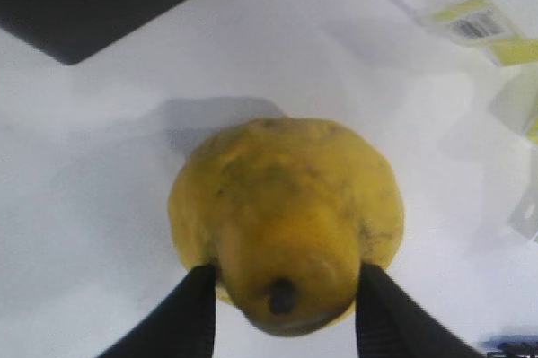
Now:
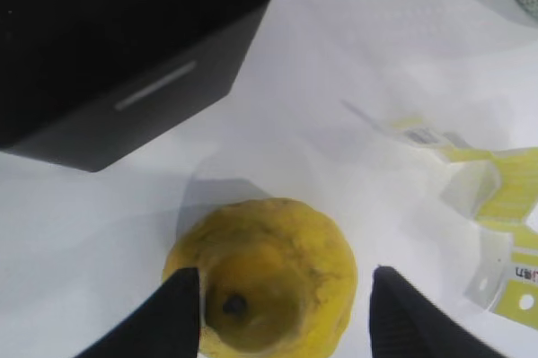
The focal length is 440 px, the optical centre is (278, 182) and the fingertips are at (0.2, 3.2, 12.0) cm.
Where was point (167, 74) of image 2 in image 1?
out of view
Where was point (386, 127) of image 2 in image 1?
[430, 19]
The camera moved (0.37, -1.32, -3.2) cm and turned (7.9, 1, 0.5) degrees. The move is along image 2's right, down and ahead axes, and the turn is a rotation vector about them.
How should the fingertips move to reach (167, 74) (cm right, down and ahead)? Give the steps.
Same point in image 1: out of view, so can't triangulate
Estimated depth ~ 11.2 cm
Right of the camera = (x - centre x) * depth / focal length = (167 - 278) * 11.2 / 440 = -2.8 cm
Down from the camera = (y - centre y) * depth / focal length = (74 - 182) * 11.2 / 440 = -2.7 cm
Offset = (right, down, depth) - fingertips = (-2.8, -2.7, 11.2) - (0.2, 3.2, 12.0) = (-3.0, -5.9, -0.8) cm
Between the fingers? no
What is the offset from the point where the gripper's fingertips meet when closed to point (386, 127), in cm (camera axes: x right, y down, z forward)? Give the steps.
Same point in image 1: (430, 19)
Lens distortion: small
Without the rotation = (430, 19) rotated by (-7.9, -1, -0.5) degrees = (414, 85)
Disparity in y = 85 - 127 = -42 px
Pixels from centre = 85 - 182 = -97 px
Depth = (focal length * move down - pixels from centre * move ahead) / disparity = (440 * (-1.32) - (-97) * (-3.2)) / (-42) = (-580.8 - 310.4) / (-42) = -891.2 / (-42) = 21.2 cm
Right of the camera = (x - centre x) * depth / focal length = (386 - 278) * 21.2 / 440 = 5.2 cm
Down from the camera = (y - centre y) * depth / focal length = (127 - 182) * 21.2 / 440 = -2.6 cm
Offset = (right, down, depth) - fingertips = (5.2, -2.6, 21.2) - (0.2, 3.2, 12.0) = (5.0, -5.8, 9.2) cm
Between the fingers? no
